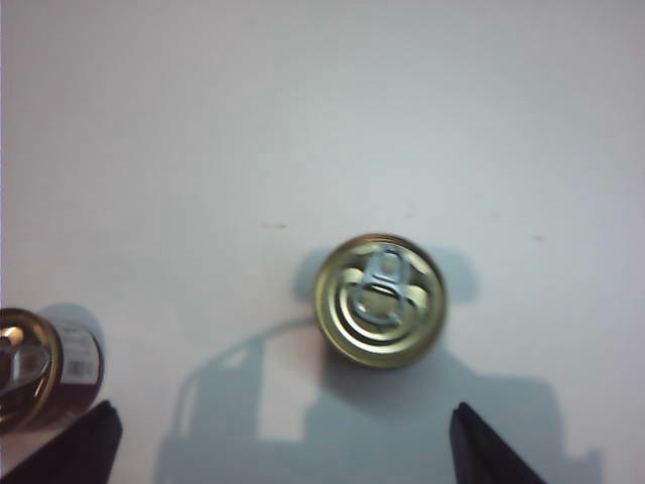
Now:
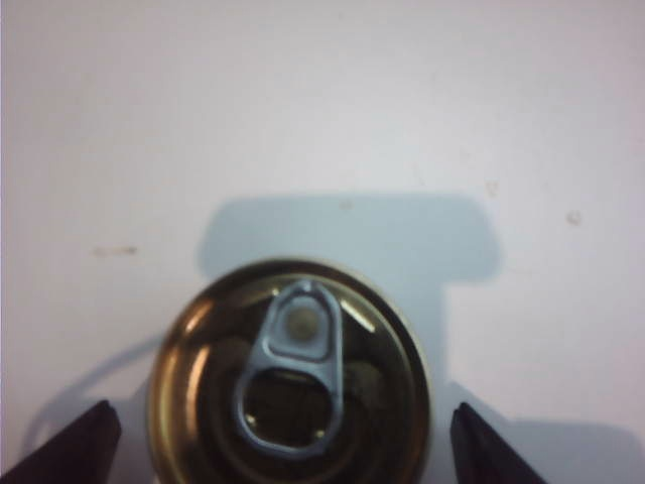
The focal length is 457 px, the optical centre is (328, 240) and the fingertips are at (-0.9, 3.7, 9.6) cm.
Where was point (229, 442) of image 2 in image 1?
[349, 314]
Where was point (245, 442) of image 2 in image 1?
[357, 314]
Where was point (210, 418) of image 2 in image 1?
[340, 303]
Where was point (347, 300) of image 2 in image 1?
[411, 257]
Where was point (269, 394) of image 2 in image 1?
[369, 295]
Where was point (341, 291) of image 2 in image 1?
[408, 253]
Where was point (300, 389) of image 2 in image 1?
[384, 295]
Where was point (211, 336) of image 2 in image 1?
[343, 266]
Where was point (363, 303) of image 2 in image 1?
[419, 259]
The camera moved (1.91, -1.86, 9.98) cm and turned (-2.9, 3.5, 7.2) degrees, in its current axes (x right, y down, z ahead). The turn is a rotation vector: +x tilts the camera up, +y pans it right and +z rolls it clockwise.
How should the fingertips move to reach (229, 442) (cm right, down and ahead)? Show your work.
Same point in image 1: (349, 314)
Lens distortion: small
Without the rotation = (349, 314) rotated by (2.9, -3.5, -7.2) degrees = (329, 289)
Parallax in y = 289 - 442 = -153 px
Pixels from centre = 289 - 240 = 49 px
Depth = (focal length × move down - pixels from centre × move ahead) / parallax = (457 × (-1.86) - 49 × 9.98) / (-153) = (-850.02 - 489.02) / (-153) = -1339.04 / (-153) = 8.8 cm
Right of the camera = (x - centre x) × depth / focal length = (229 - 328) × 8.8 / 457 = -1.9 cm
Down from the camera = (y - centre y) × depth / focal length = (442 - 240) × 8.8 / 457 = 3.9 cm
Offset = (right, down, depth) - fingertips = (-1.9, 3.9, 8.8) - (-0.9, 3.7, 9.6) = (-1.0, 0.2, -0.8) cm
Is that point where the fingertips would close? yes
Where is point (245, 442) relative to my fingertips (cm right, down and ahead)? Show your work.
Same point in image 1: (357, 314)
Lens distortion: small
Without the rotation = (357, 314) rotated by (2.9, -3.5, -7.2) degrees = (337, 288)
Parallax in y = 288 - 442 = -154 px
Pixels from centre = 288 - 240 = 48 px
Depth = (focal length × move down - pixels from centre × move ahead) / parallax = (457 × (-1.86) - 48 × 9.98) / (-154) = (-850.02 - 479.04) / (-154) = -1329.06 / (-154) = 8.6 cm
Right of the camera = (x - centre x) × depth / focal length = (245 - 328) × 8.6 / 457 = -1.6 cm
Down from the camera = (y - centre y) × depth / focal length = (442 - 240) × 8.6 / 457 = 3.8 cm
Offset = (right, down, depth) - fingertips = (-1.6, 3.8, 8.6) - (-0.9, 3.7, 9.6) = (-0.7, 0.1, -1.0) cm
Is that point where the fingertips would close? yes
